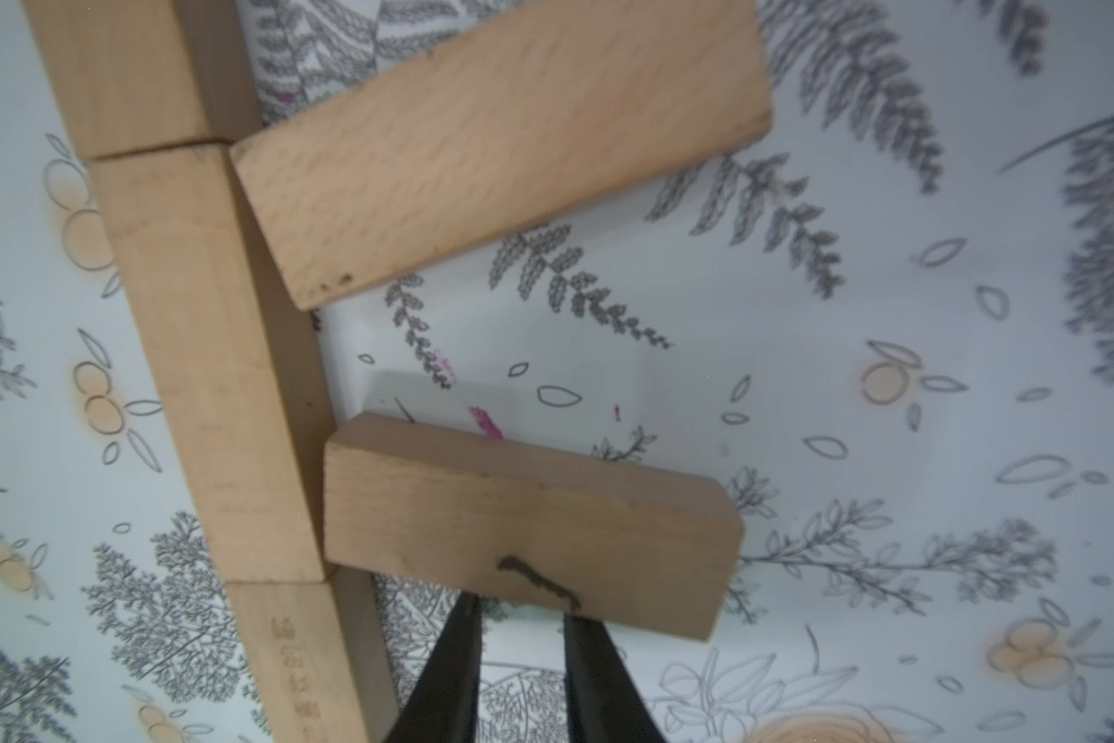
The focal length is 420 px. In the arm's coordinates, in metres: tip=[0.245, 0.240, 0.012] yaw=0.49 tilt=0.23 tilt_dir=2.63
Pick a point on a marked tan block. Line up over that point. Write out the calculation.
Marked tan block: pixel (600, 540)
Spot straight below the gripper: (521, 599)
Offset right in the image ~ 0.015 m
Offset up in the image ~ 0.027 m
Image right, in the arm's axes = (cos(yaw), sin(yaw)) = (cos(0.49), sin(0.49)) = (0.882, 0.471)
Image up, in the arm's axes = (-sin(yaw), cos(yaw)) = (-0.471, 0.882)
Move = offset right * image right + offset up * image up = 0.015 * (0.882, 0.471) + 0.027 * (-0.471, 0.882) = (0.001, 0.031) m
Target = tip + move = (0.245, 0.240) + (0.001, 0.031) = (0.246, 0.271) m
Distance to move = sqrt(0.001**2 + 0.031**2) = 0.031 m
Lined up to begin with (within 0.02 m)? 0.031 >= 0.02, so no
